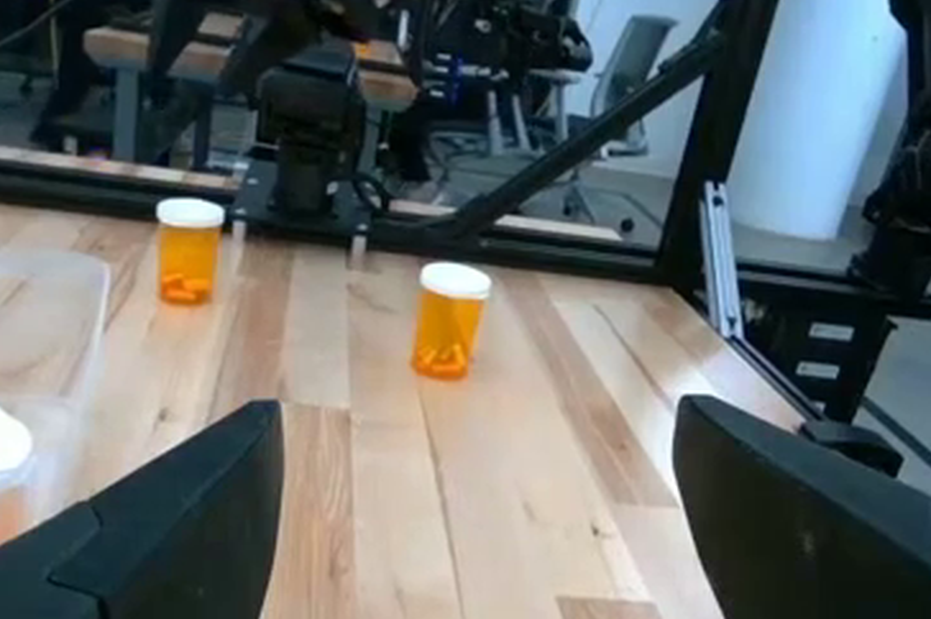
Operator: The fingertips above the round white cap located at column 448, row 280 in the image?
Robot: No.
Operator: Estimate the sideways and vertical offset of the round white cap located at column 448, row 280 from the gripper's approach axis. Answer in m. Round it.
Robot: Shift 0.01 meters to the right and 0.12 meters down.
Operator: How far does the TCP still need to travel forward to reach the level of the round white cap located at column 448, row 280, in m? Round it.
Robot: Looks like 0.42 meters.
